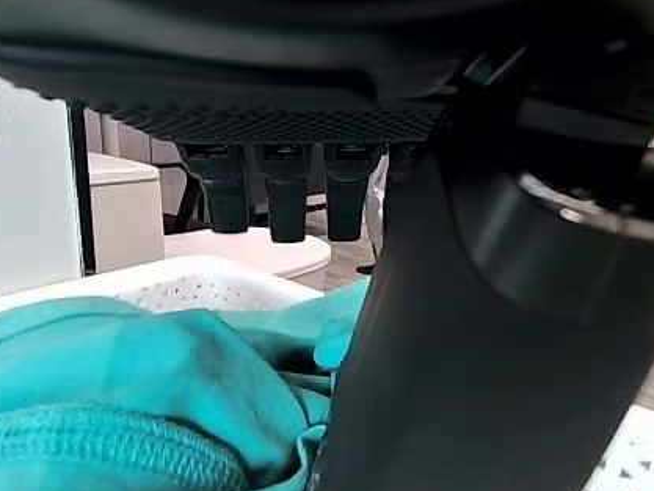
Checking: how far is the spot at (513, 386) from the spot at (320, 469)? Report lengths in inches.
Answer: Around 2.0 in, point to point.
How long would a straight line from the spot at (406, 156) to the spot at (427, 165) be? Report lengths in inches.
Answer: Around 0.7 in, point to point.
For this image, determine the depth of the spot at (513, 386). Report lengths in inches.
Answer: Estimated at 2.6 in.
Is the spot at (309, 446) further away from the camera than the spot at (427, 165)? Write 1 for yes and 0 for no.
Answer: 1
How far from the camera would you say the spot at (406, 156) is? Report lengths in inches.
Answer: About 3.4 in from the camera.
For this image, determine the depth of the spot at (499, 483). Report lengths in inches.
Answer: I'd estimate 3.1 in.
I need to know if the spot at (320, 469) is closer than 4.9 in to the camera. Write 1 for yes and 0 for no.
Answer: 1
